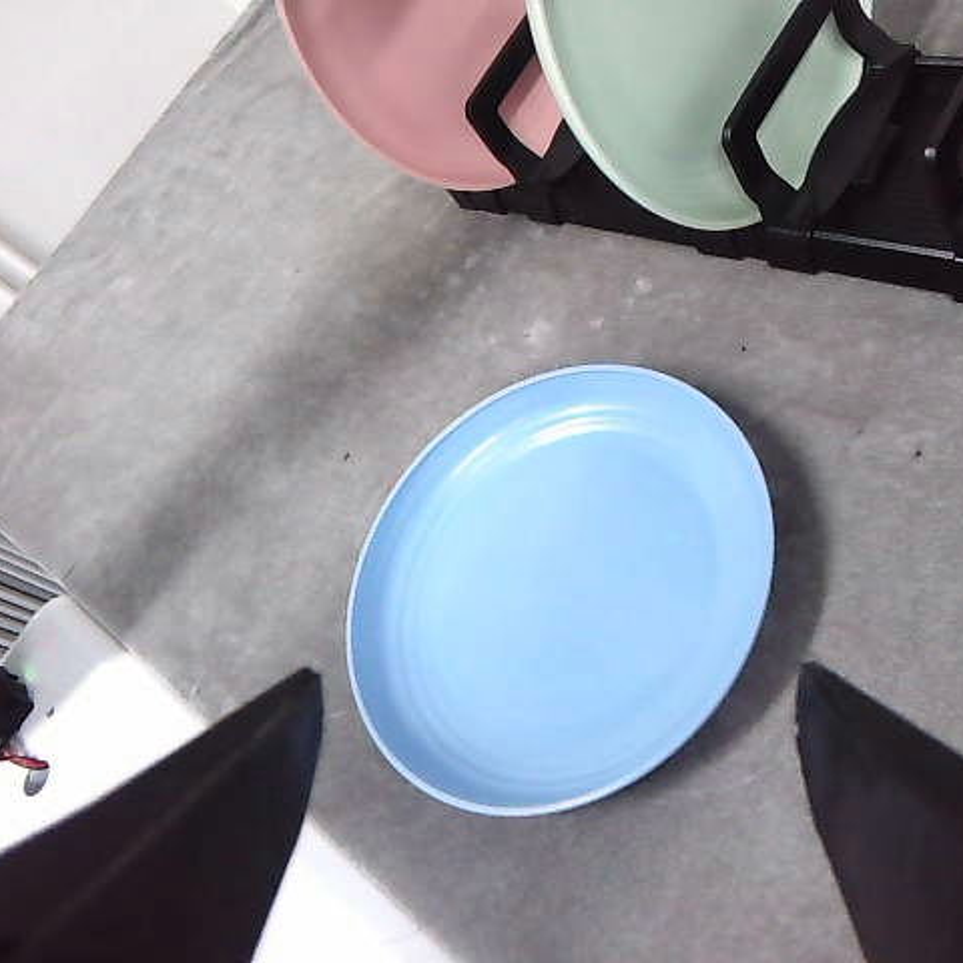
The planar move that aligns the end effector with the pale green plate at (649, 75) is 3.9 cm right and 9.2 cm up.
Looking down the gripper's axis, the fingertips are behind the pale green plate at (649, 75) by 31.7 cm.
Laterally, the blue plate at (564, 580) lies away from the gripper tips by 0.4 cm right.
The approach-axis offset between the TCP and the blue plate at (564, 580) is 24.5 cm.
